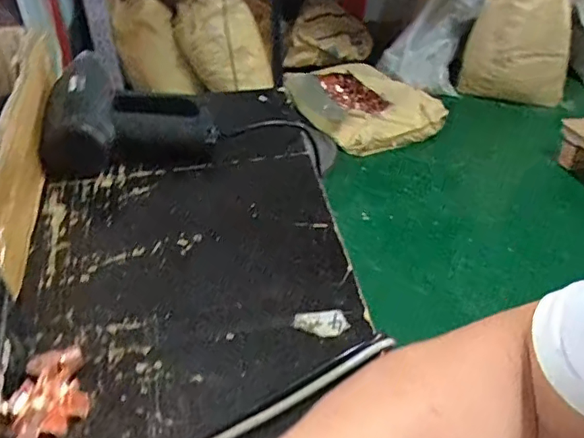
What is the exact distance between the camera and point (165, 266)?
1.547 ft

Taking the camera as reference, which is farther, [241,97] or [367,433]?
[241,97]

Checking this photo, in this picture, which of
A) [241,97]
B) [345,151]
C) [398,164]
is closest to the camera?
[241,97]

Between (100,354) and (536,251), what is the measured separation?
1.520m

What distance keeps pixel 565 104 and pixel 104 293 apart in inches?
95.55

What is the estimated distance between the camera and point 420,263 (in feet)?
5.881

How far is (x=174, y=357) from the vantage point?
0.394m

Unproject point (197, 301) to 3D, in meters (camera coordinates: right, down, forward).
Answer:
(-0.076, 0.067, 0.436)

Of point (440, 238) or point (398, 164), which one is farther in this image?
point (398, 164)

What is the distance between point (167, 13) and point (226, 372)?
2.195m

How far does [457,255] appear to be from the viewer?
5.630ft

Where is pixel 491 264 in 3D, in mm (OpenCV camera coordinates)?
(619, 141, 1668)

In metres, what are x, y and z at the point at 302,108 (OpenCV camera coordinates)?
(0.044, -0.464, 2.268)

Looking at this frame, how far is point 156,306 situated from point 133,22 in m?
2.111

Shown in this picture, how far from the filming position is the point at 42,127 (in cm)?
57.6

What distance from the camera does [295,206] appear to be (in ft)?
1.734

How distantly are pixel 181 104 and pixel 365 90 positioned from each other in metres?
1.979

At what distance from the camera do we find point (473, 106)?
237.9 cm

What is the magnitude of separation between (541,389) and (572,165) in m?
1.816

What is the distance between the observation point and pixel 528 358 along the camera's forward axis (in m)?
0.300

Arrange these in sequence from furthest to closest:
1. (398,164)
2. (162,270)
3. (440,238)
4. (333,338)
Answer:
(398,164)
(440,238)
(162,270)
(333,338)

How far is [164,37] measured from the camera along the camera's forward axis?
2.300 m
